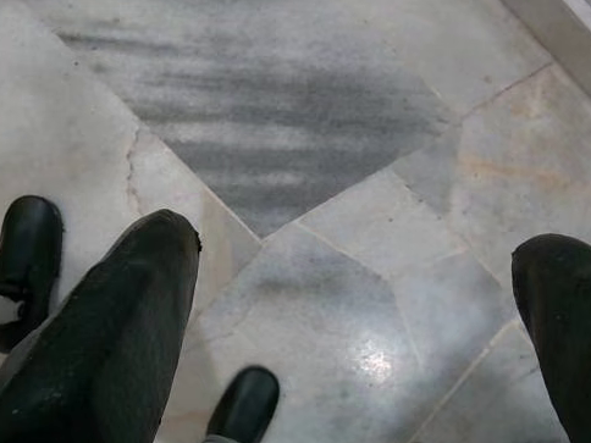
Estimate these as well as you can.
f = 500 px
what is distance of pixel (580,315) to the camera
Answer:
0.074 m.
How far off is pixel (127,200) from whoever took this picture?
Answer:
0.659 m.
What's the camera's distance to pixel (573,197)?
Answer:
0.692 m.
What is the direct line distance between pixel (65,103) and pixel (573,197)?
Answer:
0.707 m.
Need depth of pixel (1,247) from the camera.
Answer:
0.624 m.
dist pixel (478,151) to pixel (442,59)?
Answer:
0.141 m.
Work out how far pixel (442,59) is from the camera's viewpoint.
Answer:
0.698 m.
